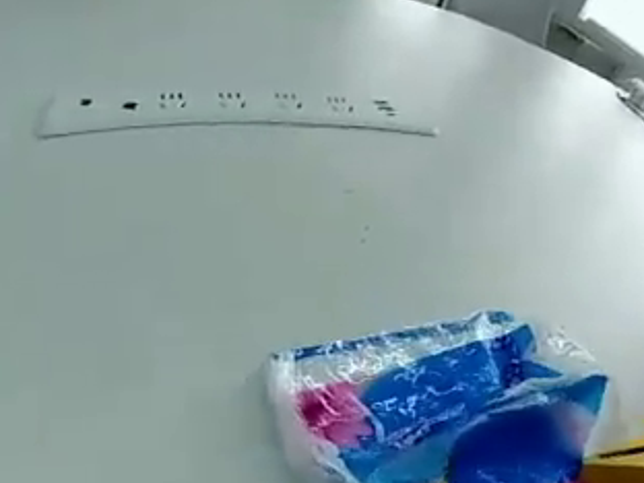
1. Distance from camera to point <174, 65>: does it exceed 500mm?
no
2. I need the actual distance from point <457, 337> to point <174, 65>, not the on-screen one. A rough figure will do.
roughly 301mm
3. Could you figure out which of point <457, 337> and point <120, 467> is farther away?
Point <457, 337> is farther.
4. Which is the closer of the two, point <537, 129> or point <630, 108>?
Point <537, 129> is closest.
